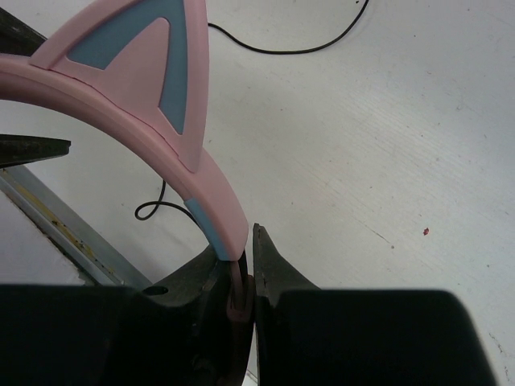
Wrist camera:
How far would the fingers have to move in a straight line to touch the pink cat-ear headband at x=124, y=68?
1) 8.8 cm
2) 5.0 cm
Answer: 1
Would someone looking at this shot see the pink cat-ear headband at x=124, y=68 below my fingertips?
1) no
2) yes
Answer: 1
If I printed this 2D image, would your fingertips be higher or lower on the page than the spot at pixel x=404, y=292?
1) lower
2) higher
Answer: 2
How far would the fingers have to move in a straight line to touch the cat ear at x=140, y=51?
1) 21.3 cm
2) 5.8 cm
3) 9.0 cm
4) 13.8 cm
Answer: 3
